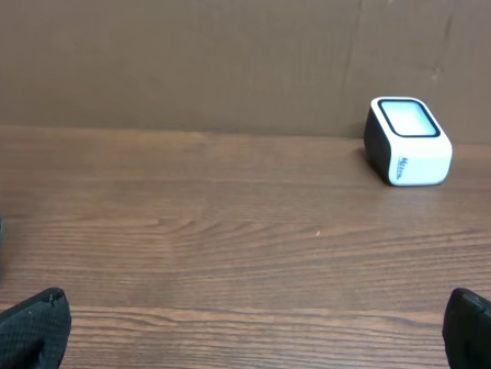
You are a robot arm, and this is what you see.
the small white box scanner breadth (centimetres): 11.4
